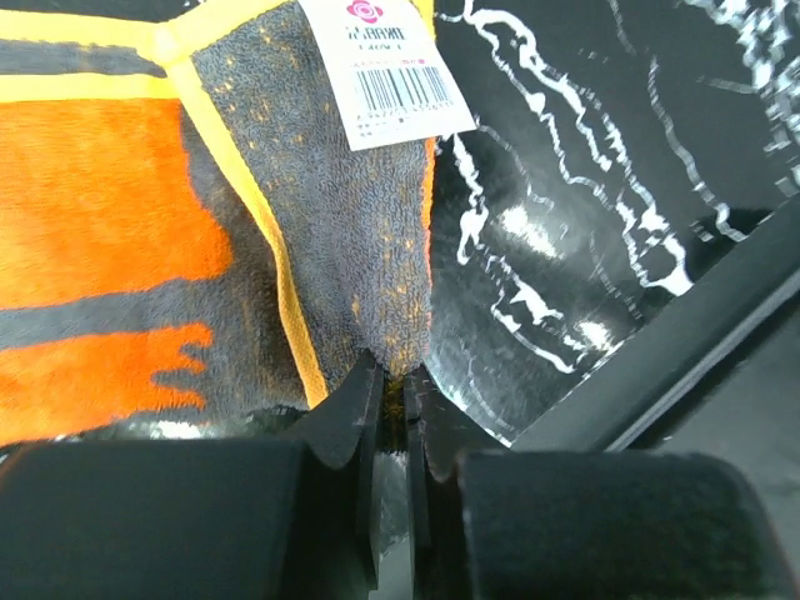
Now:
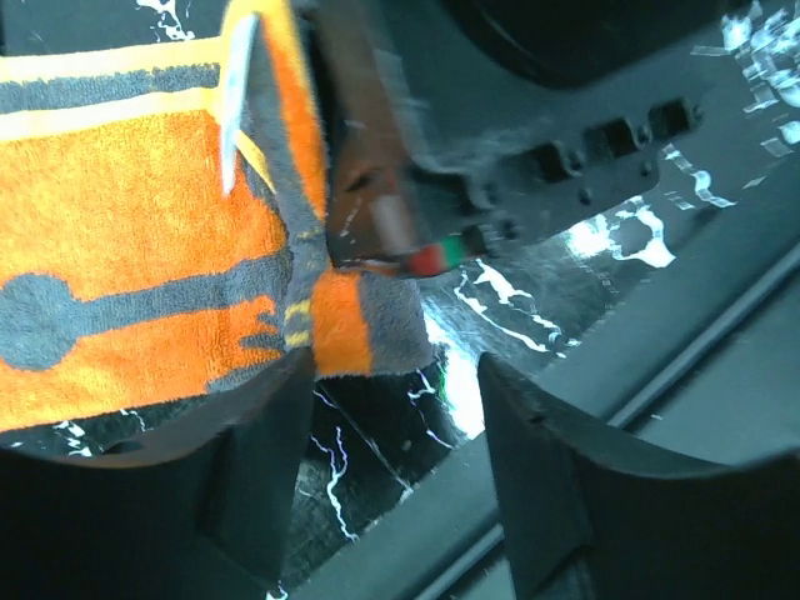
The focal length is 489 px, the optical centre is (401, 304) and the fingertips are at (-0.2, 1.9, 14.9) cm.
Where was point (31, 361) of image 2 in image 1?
out of view
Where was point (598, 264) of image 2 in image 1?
[626, 289]
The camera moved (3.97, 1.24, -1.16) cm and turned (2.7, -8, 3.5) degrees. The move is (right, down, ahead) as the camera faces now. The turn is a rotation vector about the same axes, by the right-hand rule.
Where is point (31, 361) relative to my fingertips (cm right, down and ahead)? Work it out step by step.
In image 1: out of view, so can't triangulate
Depth by eye ~ 17.5 cm
Right of the camera ~ -13.4 cm
Down from the camera ~ 2.1 cm
Offset = (right, down, depth) - fingertips = (-13.4, 2.1, 17.5) - (-0.2, 1.9, 14.9) = (-13.2, 0.2, 2.6) cm
Would the fingertips close on that exact spot? no
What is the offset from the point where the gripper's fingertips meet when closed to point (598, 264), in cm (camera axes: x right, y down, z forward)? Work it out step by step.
In image 1: (626, 289)
Lens distortion: small
Corrected for the turn = (626, 289) rotated by (-2.7, 8, -3.5) degrees = (714, 295)
Shift in x = 714 - 598 = 116 px
Pixels from centre = 714 - 401 = 313 px
Depth = (focal length * move right - pixels from centre * move ahead) / shift = (489 * 3.97 - 313 * (-1.16)) / 116 = (1941.33 - (-363.08)) / 116 = 2304.41 / 116 = 19.9 cm
Right of the camera = (x - centre x) * depth / focal length = (598 - 401) * 19.9 / 489 = 8.0 cm
Down from the camera = (y - centre y) * depth / focal length = (264 - 304) * 19.9 / 489 = -1.6 cm
Offset = (right, down, depth) - fingertips = (8.0, -1.6, 19.9) - (-0.2, 1.9, 14.9) = (8.2, -3.5, 5.0) cm
Would the fingertips close on that exact spot? no
